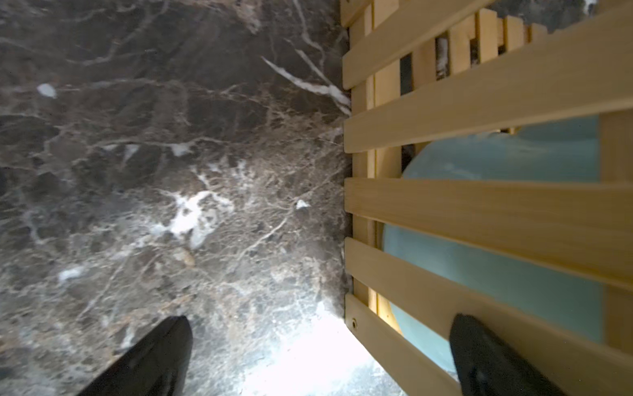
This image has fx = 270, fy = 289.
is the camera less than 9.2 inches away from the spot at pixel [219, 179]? Yes.
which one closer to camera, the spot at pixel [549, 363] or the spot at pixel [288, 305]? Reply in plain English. The spot at pixel [549, 363] is closer to the camera.
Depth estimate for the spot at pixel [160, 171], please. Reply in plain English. Depth: 5.7 inches.
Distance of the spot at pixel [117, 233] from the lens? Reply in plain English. I'd say 5.5 inches.
